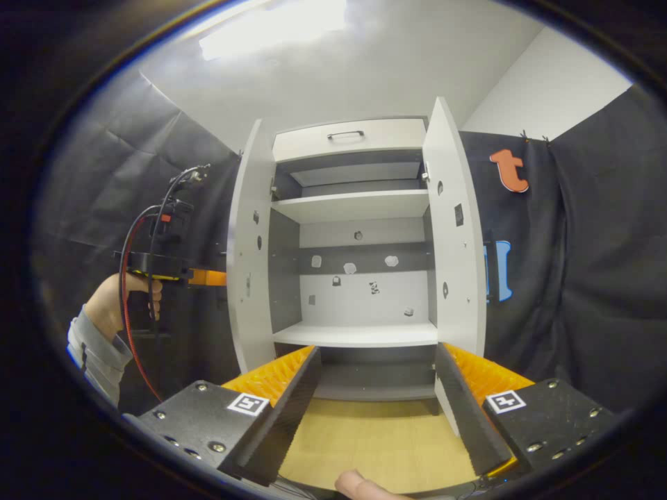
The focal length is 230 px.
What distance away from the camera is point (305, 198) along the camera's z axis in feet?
1.913

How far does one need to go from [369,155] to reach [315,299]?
0.568 metres

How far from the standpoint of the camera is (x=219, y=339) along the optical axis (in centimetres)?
82.8

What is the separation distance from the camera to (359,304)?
74.4 cm

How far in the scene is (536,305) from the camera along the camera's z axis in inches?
23.15

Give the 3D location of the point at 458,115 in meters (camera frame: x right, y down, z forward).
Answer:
(0.974, -1.325, 1.326)

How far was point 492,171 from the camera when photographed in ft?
2.180

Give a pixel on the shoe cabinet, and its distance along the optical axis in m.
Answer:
[349, 243], 0.773 m

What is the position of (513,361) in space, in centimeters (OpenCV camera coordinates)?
(74.8, 56.3, 60.7)

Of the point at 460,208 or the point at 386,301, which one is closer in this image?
the point at 460,208

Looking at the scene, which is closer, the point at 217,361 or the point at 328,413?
the point at 328,413

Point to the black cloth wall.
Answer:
(592, 264)

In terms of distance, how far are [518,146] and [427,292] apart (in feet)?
2.774

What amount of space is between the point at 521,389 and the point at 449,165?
375mm

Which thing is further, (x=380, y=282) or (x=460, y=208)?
(x=380, y=282)

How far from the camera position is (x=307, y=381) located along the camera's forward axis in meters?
0.113

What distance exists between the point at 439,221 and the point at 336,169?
0.380m

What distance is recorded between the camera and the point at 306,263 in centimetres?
80.0

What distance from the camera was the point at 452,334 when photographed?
340mm
